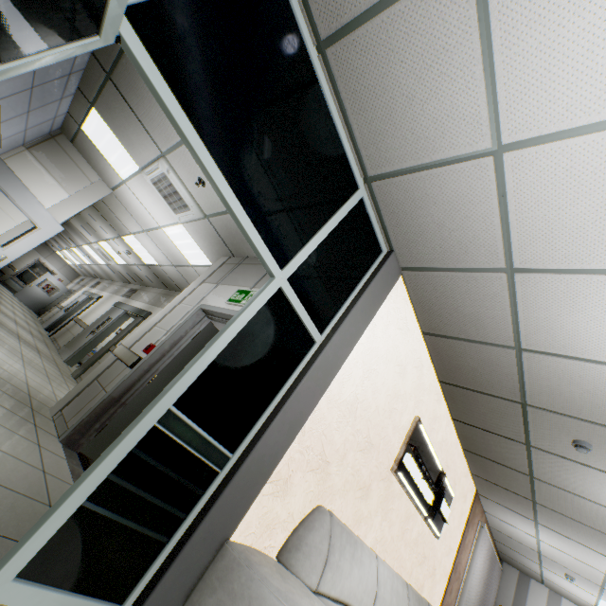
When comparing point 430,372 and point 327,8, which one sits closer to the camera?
point 327,8

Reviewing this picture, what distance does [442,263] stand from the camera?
2836mm

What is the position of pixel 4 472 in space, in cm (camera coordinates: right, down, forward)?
(-205, 116, 208)

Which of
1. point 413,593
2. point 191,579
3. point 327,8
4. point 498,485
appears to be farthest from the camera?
point 498,485

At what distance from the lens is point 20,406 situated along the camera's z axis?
333cm

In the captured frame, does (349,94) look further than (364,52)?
Yes

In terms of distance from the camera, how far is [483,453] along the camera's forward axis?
4973 millimetres

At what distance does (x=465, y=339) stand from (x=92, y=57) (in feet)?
18.2

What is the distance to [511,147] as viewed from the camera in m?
1.93

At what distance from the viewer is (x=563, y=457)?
3840 mm

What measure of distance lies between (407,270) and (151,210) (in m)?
5.08

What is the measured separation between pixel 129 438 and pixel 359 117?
2.63 meters

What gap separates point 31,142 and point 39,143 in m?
0.11

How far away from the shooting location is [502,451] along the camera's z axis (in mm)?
4582

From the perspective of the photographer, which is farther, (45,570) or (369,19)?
(369,19)

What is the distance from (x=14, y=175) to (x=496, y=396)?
785 cm

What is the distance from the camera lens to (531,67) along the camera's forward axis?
162 cm

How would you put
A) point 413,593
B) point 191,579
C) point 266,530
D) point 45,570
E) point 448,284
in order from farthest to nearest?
point 413,593 → point 448,284 → point 266,530 → point 191,579 → point 45,570

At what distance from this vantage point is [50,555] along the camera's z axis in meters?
1.39

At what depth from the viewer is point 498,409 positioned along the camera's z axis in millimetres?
3910

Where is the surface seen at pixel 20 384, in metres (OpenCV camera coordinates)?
(-3.73, 1.08, 4.00)

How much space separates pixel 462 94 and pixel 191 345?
154 inches

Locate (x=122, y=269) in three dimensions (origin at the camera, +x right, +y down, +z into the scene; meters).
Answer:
(-6.71, -1.25, 11.27)
